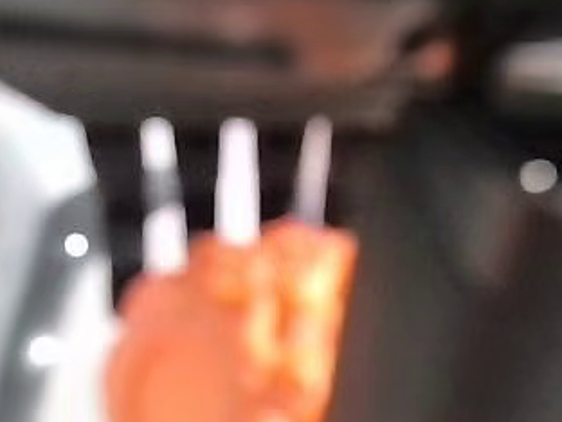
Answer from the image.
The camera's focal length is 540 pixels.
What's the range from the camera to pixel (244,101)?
0.072 metres, roughly.
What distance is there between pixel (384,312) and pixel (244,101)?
Looks like 0.032 metres.
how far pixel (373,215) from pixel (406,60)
Looks like 0.016 metres.
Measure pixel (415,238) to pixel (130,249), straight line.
They're about 0.097 metres apart.
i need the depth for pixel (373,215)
Roughly 0.062 metres.
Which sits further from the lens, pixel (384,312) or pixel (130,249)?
Pixel (130,249), I'd say.
